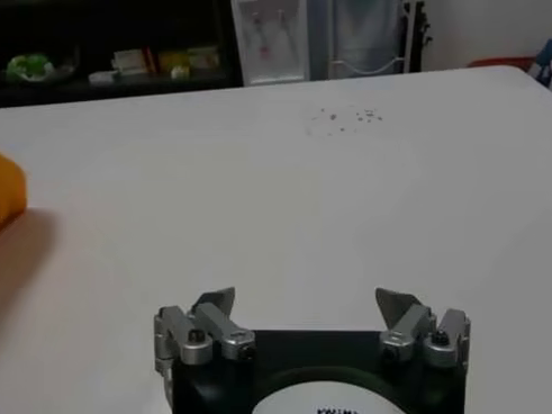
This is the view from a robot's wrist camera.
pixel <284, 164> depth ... 476 mm.
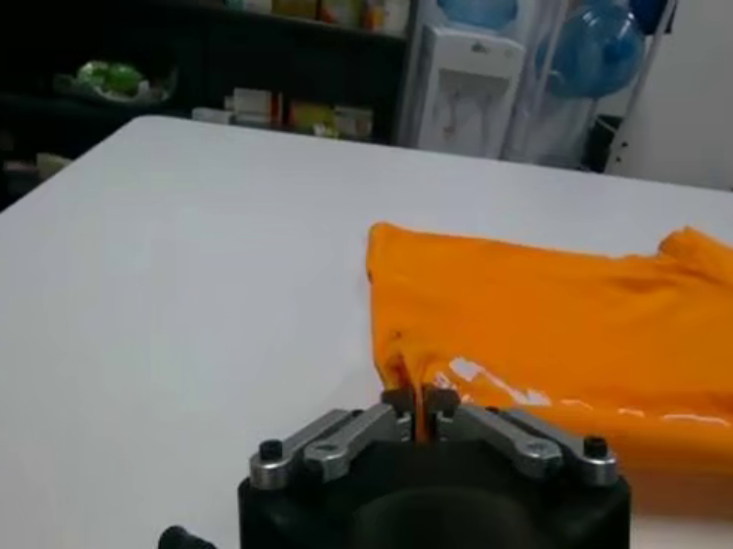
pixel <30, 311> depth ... 323 mm.
